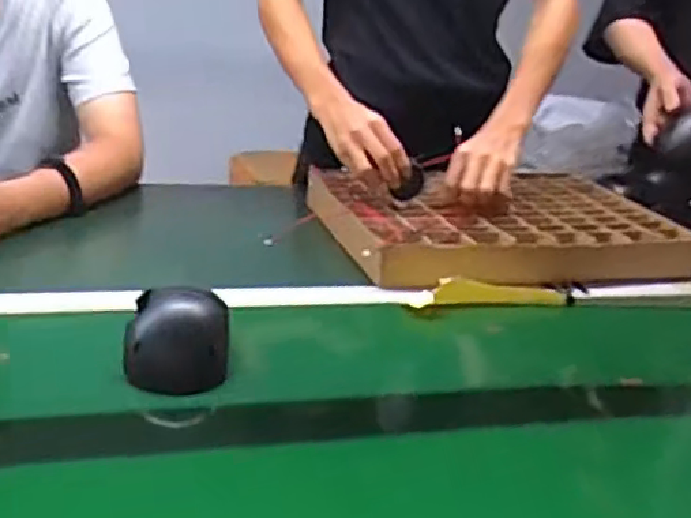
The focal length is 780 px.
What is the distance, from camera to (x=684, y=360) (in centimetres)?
109.2

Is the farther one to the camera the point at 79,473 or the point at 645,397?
the point at 645,397

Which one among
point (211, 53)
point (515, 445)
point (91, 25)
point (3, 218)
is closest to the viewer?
point (3, 218)

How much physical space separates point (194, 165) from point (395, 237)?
5.425 ft

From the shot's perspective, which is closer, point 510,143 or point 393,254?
point 393,254

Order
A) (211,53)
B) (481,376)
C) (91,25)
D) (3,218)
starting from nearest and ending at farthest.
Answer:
(3,218) < (91,25) < (481,376) < (211,53)

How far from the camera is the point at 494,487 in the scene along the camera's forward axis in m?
1.006

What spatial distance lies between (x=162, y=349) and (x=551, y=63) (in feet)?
2.274

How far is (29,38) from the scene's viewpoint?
108.3 centimetres

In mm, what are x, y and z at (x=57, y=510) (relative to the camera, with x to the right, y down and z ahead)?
(-380, 333, 1012)

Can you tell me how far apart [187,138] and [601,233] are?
1.643 m

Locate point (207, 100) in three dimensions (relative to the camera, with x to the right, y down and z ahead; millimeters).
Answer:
(-414, -477, 2318)

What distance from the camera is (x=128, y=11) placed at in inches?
88.10

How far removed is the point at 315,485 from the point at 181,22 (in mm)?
1586

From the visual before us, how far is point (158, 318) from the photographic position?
665 millimetres

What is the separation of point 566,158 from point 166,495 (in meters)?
1.264

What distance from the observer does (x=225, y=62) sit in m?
2.255

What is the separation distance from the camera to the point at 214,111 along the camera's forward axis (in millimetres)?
2336

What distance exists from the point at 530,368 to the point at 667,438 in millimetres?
255

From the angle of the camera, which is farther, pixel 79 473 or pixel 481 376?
pixel 481 376

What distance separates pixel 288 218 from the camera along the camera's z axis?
120.6cm

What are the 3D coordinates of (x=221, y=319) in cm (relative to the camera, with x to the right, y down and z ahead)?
(-11.2, 5.5, 69.7)

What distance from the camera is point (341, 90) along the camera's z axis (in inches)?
38.94
